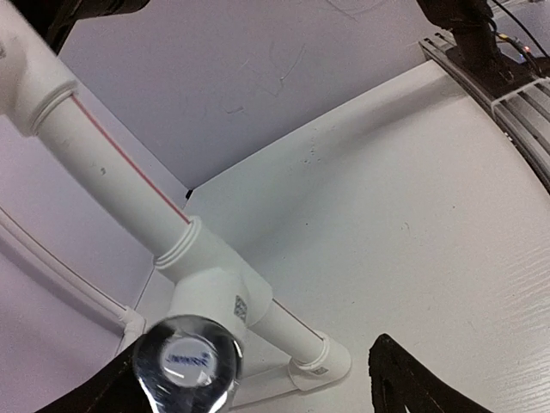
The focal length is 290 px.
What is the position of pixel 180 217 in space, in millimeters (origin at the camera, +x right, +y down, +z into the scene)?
(-38, 7, 126)

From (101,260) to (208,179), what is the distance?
1.267ft

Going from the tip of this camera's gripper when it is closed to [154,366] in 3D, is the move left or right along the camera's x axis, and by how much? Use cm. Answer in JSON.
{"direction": "left", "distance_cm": 3.6}

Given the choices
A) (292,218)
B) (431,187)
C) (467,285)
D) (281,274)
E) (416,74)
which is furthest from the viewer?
(416,74)

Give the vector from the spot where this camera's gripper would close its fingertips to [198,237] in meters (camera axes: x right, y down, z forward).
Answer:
(-0.031, -0.036, 0.032)

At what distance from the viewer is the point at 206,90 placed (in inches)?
25.74

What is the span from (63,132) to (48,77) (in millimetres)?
24

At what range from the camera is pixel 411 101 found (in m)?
0.420

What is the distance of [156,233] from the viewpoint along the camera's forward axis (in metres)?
0.120

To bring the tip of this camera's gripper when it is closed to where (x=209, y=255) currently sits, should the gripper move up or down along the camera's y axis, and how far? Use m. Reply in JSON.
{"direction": "up", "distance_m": 0.027}

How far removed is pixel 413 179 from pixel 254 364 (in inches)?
10.75

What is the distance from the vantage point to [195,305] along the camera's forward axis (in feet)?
0.365

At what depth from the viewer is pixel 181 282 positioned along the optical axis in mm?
126

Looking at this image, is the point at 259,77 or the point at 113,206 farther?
the point at 259,77

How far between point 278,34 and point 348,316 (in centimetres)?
53.5

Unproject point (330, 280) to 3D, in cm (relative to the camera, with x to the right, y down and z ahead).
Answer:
(6.6, 8.4, 29.7)

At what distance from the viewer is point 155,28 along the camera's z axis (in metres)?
0.560

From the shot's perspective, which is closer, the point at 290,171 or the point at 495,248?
the point at 495,248

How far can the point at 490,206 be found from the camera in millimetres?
219

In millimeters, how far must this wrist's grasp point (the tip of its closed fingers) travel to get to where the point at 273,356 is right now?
207

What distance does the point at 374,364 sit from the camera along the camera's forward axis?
0.292ft

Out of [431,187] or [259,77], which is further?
[259,77]

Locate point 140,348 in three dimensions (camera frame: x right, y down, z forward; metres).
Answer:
(-0.041, 0.047, 0.080)

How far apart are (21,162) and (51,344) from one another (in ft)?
1.276

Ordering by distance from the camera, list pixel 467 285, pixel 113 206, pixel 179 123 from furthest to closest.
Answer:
pixel 179 123 → pixel 467 285 → pixel 113 206

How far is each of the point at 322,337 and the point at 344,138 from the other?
0.366 m

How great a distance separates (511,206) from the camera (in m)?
0.202
